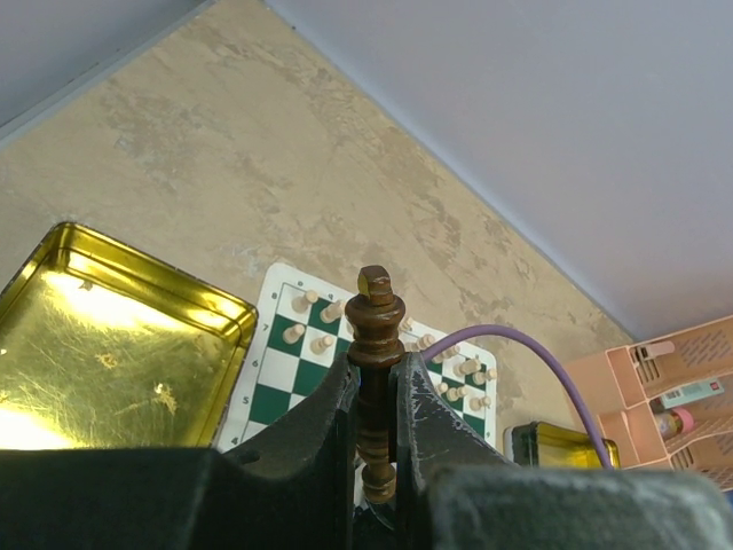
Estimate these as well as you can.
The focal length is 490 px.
(1) How far apart, point to point, are the spot at pixel x=16, y=211 and the spot at pixel x=661, y=445 (centimeters)? No need to be exact. Answer in a sentence.
Solution: In the real scene, the spot at pixel x=16, y=211 and the spot at pixel x=661, y=445 are separated by 79 cm, point to point.
(2) How far into the scene is the spot at pixel x=661, y=445, counting from the camera (centimeters)? No need to be exact. Answer in a sentence.
Solution: Looking through the camera, the spot at pixel x=661, y=445 is about 65 cm away.
(3) Estimate the camera's range to the spot at pixel x=394, y=367. (Unit: centimeters) No need to be exact. Answer in a sentence.
Solution: From the lens, the spot at pixel x=394, y=367 is about 13 cm away.
(4) Which is the more distant of the spot at pixel x=540, y=407 and the spot at pixel x=73, y=237? Answer in a sentence.
Solution: Between the spot at pixel x=73, y=237 and the spot at pixel x=540, y=407, the one that lies farther from the camera is the spot at pixel x=540, y=407.
(5) How far from the camera would you say the spot at pixel x=159, y=287 is (centimeters)? No need to be exact. Answer in a sentence.
Solution: The picture puts the spot at pixel x=159, y=287 at a depth of 44 cm.
